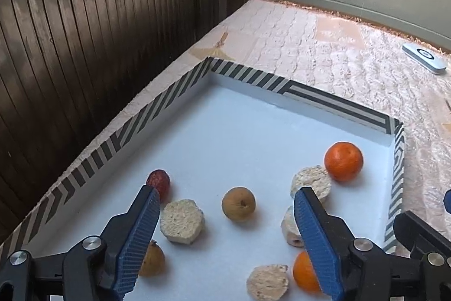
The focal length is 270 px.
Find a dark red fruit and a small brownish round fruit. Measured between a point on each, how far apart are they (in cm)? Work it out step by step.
Dark red fruit: at (160, 180), depth ≈ 19.9 cm
Small brownish round fruit: at (237, 201), depth ≈ 17.7 cm
Gap across the image ≈ 5.9 cm
Depth gap = 19.9 − 17.7 = 2.2 cm
Distance = √(gap across the image² + depth gap²) = √(5.9² + 2.2²) = 6.3 cm
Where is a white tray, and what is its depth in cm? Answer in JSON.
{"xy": [230, 125], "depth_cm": 26.5}
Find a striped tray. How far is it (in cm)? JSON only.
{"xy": [370, 127], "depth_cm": 24.4}
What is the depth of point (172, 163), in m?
0.23
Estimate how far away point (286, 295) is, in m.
0.15
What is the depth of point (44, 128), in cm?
29.7
